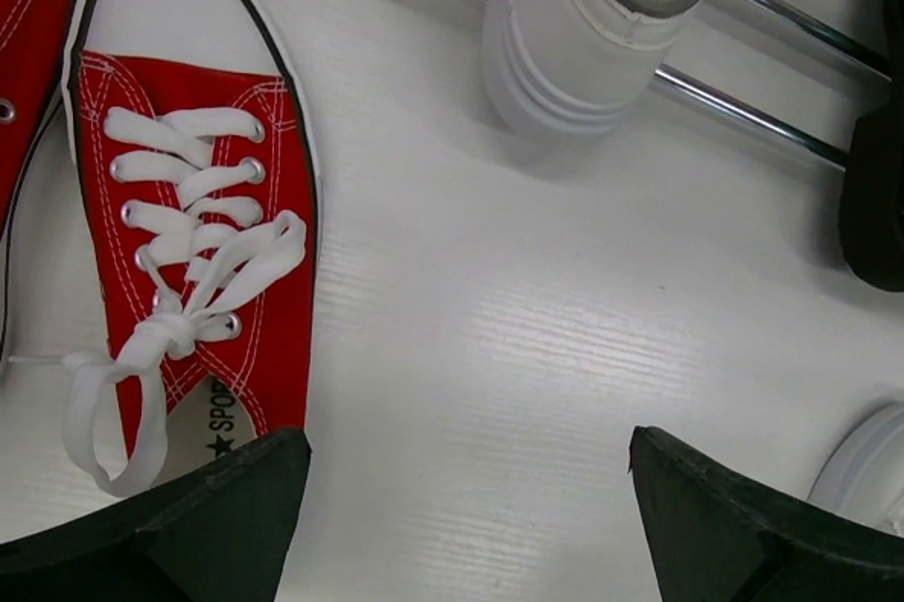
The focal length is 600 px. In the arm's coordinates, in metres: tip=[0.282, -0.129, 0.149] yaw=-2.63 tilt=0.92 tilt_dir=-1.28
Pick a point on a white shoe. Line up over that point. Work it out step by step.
White shoe: pixel (569, 64)
Going straight down, the gripper lands at: (400, 406)
Error right in the image: about 0.050 m
Error up in the image: about 0.127 m
Image right, in the arm's axes = (cos(yaw), sin(yaw)) = (cos(-2.63), sin(-2.63)) = (-0.872, -0.490)
Image up, in the arm's axes = (-sin(yaw), cos(yaw)) = (0.490, -0.872)
Move = error right * image right + error up * image up = 0.050 * (-0.872, -0.490) + 0.127 * (0.490, -0.872) = (0.019, -0.135) m
Target = tip + move = (0.282, -0.129) + (0.019, -0.135) = (0.301, -0.264) m
Length of the move = sqrt(0.019^2 + (-0.135)^2) = 0.136 m
Lined up to begin with (within 0.02 m)? 0.136 >= 0.02, so no
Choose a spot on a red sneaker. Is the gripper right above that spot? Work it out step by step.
Red sneaker: pixel (194, 148)
Going straight down, the gripper lands at: (400, 406)
Error right in the image: about -0.079 m
Error up in the image: about 0.097 m
Image right, in the arm's axes = (cos(yaw), sin(yaw)) = (cos(-2.63), sin(-2.63)) = (-0.872, -0.490)
Image up, in the arm's axes = (-sin(yaw), cos(yaw)) = (0.490, -0.872)
Move = error right * image right + error up * image up = -0.079 * (-0.872, -0.490) + 0.097 * (0.490, -0.872) = (0.116, -0.046) m
Target = tip + move = (0.282, -0.129) + (0.116, -0.046) = (0.398, -0.175) m
Length of the move = sqrt(0.116^2 + (-0.046)^2) = 0.125 m
Lined up (within 0.02 m)? 0.125 >= 0.02, so no
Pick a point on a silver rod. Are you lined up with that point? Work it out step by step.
Silver rod: pixel (674, 79)
Going straight down, the gripper lands at: (400, 406)
Error right in the image: about 0.136 m
Error up in the image: about 0.163 m
Image right, in the arm's axes = (cos(yaw), sin(yaw)) = (cos(-2.63), sin(-2.63)) = (-0.872, -0.490)
Image up, in the arm's axes = (-sin(yaw), cos(yaw)) = (0.490, -0.872)
Move = error right * image right + error up * image up = 0.136 * (-0.872, -0.490) + 0.163 * (0.490, -0.872) = (-0.039, -0.209) m
Target = tip + move = (0.282, -0.129) + (-0.039, -0.209) = (0.243, -0.338) m
Length of the move = sqrt((-0.039)^2 + (-0.209)^2) = 0.213 m
Lined up (within 0.02 m)? 0.213 >= 0.02, so no
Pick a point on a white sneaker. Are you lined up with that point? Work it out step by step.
White sneaker: pixel (898, 478)
Going straight down, the gripper lands at: (400, 406)
Error right in the image: about 0.261 m
Error up in the image: about -0.043 m
Image right, in the arm's axes = (cos(yaw), sin(yaw)) = (cos(-2.63), sin(-2.63)) = (-0.872, -0.490)
Image up, in the arm's axes = (-sin(yaw), cos(yaw)) = (0.490, -0.872)
Move = error right * image right + error up * image up = 0.261 * (-0.872, -0.490) + (-0.043) * (0.490, -0.872) = (-0.249, -0.090) m
Target = tip + move = (0.282, -0.129) + (-0.249, -0.090) = (0.033, -0.219) m
Length of the move = sqrt((-0.249)^2 + (-0.090)^2) = 0.265 m
Lined up (within 0.02 m)? 0.265 >= 0.02, so no
